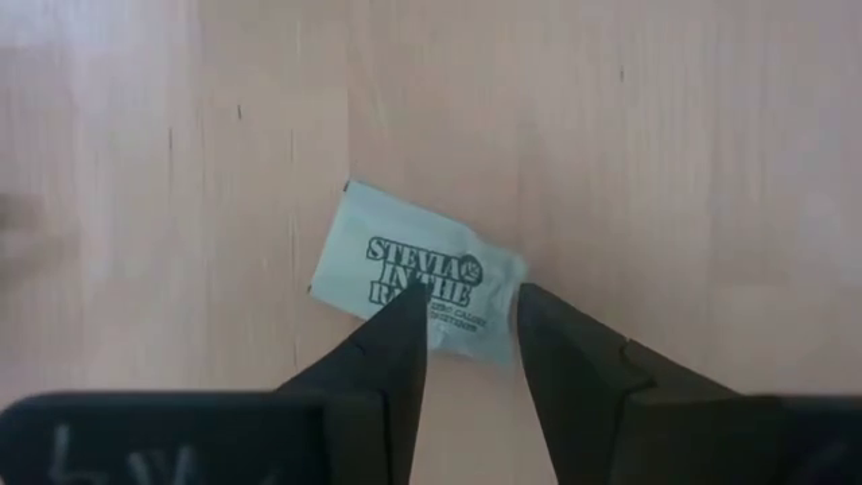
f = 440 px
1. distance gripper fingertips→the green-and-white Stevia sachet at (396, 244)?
Roughly 29 mm.
